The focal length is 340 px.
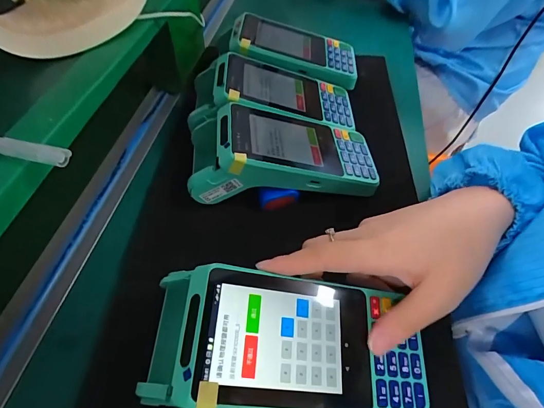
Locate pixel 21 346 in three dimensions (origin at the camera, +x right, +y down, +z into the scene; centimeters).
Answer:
(-18.6, 10.6, 25.4)

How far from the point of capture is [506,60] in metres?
0.662

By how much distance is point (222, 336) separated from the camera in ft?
0.616

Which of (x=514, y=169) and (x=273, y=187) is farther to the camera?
(x=273, y=187)

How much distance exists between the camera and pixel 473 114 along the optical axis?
0.743 m

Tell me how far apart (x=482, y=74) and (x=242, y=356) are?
2.508 ft

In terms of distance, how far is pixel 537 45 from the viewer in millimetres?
663

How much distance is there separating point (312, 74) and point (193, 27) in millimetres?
145

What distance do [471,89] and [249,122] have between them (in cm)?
62.9

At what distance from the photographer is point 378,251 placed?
20.4 centimetres

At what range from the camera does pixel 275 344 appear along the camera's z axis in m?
0.194

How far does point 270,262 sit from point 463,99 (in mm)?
708

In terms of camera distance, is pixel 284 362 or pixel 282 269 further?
pixel 282 269

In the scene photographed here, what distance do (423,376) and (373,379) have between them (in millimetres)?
34

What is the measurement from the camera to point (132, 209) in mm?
315

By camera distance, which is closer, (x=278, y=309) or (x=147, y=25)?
(x=278, y=309)

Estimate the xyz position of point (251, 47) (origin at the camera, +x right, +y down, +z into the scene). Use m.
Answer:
(-0.022, -0.168, 0.368)

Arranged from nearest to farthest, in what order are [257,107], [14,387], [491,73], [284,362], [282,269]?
[284,362] < [282,269] < [14,387] < [257,107] < [491,73]

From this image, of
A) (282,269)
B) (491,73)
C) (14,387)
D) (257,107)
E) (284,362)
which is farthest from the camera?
(491,73)

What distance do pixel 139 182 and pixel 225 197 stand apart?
99mm

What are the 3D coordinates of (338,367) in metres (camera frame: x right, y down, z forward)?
(0.038, 0.095, 0.198)

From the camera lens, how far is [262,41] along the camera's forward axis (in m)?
0.439

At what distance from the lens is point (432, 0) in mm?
506
